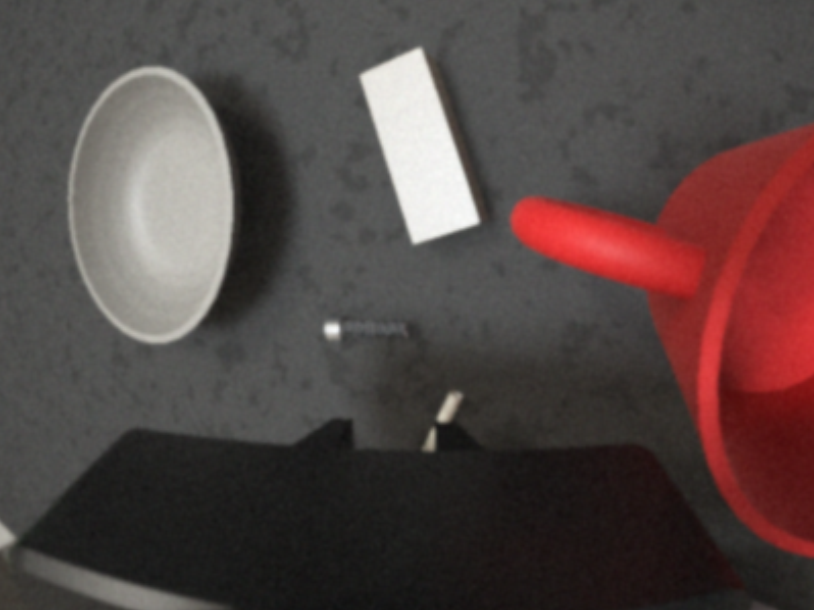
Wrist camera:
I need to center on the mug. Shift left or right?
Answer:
right
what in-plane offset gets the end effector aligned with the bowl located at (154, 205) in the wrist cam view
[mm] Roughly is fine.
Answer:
114 to the left, 67 up
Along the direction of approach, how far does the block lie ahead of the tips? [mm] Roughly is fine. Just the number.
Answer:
18
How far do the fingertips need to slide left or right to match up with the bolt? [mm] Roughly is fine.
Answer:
12 to the left
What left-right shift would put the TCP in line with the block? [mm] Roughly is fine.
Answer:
9 to the right
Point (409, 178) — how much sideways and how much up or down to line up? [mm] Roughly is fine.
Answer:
5 to the right, 74 up
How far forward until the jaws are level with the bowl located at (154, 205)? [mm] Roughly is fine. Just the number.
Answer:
69
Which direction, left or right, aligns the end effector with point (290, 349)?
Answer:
left
